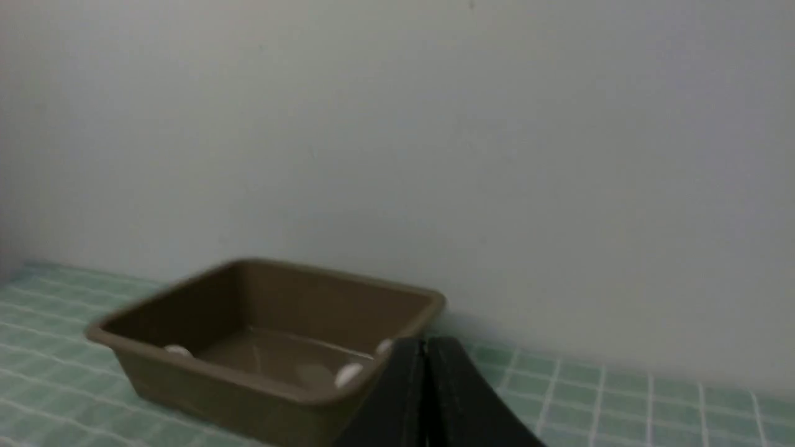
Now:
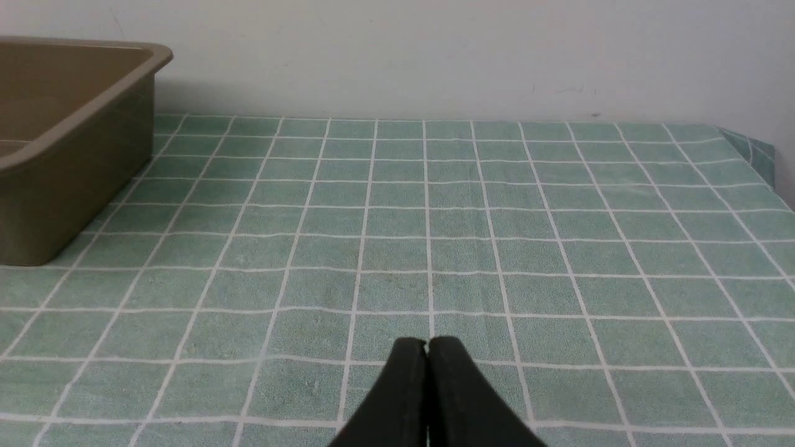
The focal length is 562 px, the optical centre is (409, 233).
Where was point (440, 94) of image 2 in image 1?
[670, 352]
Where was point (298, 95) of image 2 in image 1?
[533, 332]
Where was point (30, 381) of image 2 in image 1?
out of view
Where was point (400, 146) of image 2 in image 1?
[627, 402]
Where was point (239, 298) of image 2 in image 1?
out of view
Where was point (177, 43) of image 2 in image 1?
[442, 280]
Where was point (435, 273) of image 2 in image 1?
out of view
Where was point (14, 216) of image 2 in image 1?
[321, 429]
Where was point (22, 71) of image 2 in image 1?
[332, 295]
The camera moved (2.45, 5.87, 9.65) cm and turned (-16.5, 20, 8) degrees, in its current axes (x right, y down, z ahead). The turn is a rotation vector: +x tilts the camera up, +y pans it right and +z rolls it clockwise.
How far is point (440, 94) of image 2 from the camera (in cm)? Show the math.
Match in image 1: (670, 352)
Lens distortion: small
Corrected for the turn = (670, 352) rotated by (16.5, -20, -8) degrees = (457, 163)
Disparity in y = 163 - 94 = 69 px
Pixels from centre = 163 - 233 = -70 px
Depth = (focal length * move down - pixels from centre * move ahead) / disparity = (562 * 5.87 - (-70) * 9.65) / 69 = (3298.94 - (-675.5)) / 69 = 3974.44 / 69 = 57.6 cm
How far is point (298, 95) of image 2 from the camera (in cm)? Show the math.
Match in image 1: (533, 332)
Lens distortion: small
Corrected for the turn = (533, 332) rotated by (16.5, -20, -8) degrees = (334, 163)
Disparity in y = 163 - 95 = 68 px
Pixels from centre = 163 - 233 = -70 px
Depth = (focal length * move down - pixels from centre * move ahead) / disparity = (562 * 5.87 - (-70) * 9.65) / 68 = (3298.94 - (-675.5)) / 68 = 3974.44 / 68 = 58.4 cm
